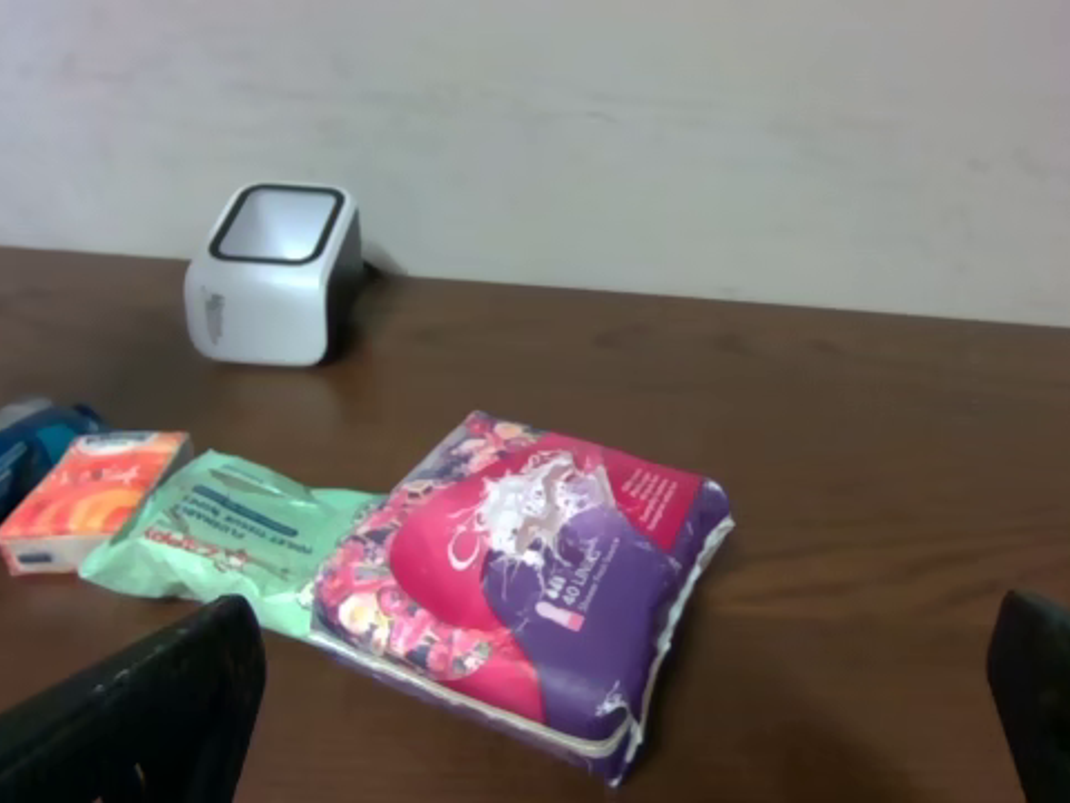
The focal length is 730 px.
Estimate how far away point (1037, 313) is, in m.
0.62
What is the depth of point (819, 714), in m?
0.28
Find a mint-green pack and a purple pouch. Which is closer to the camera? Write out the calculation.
Mint-green pack: at (232, 534), depth ≈ 29.6 cm
Purple pouch: at (504, 583), depth ≈ 24.6 cm
Compare the depths: 24.6 < 29.6
Answer: purple pouch
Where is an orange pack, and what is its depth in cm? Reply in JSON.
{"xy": [79, 505], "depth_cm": 30.3}
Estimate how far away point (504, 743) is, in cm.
25.7
